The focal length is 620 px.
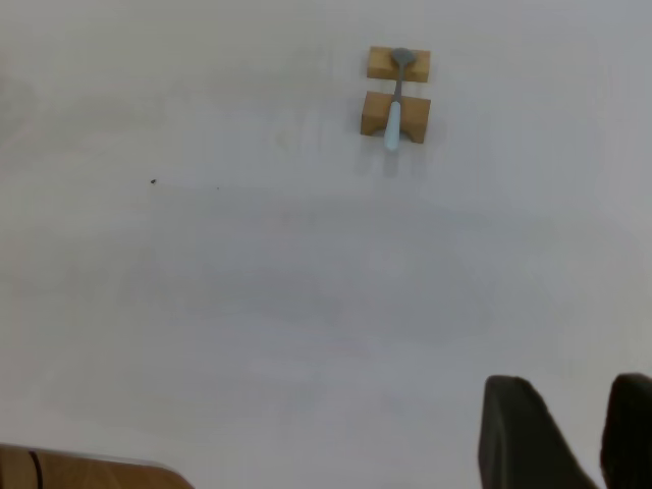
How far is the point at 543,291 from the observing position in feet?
1.649

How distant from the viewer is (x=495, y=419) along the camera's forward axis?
0.339 feet

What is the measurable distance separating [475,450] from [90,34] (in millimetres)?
532

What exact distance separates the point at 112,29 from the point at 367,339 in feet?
1.360

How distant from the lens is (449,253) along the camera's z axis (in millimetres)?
519

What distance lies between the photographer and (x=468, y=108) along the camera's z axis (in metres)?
0.590

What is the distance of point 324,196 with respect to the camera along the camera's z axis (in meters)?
0.545

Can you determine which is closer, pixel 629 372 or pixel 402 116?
pixel 629 372

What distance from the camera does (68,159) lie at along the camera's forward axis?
560 millimetres

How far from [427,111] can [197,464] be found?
35.5 centimetres

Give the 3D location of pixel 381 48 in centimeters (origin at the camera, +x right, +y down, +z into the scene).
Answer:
(6.0, -19.9, 61.4)

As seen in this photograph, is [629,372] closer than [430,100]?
Yes

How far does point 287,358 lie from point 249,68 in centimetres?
29.9

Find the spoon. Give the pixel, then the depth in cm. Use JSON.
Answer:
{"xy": [395, 100], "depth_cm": 57.0}

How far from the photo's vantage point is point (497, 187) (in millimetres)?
548

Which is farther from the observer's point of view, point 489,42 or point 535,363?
point 489,42

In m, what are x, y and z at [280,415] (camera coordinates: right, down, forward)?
(-0.029, 0.122, 0.456)

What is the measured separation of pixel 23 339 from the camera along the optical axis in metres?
0.482
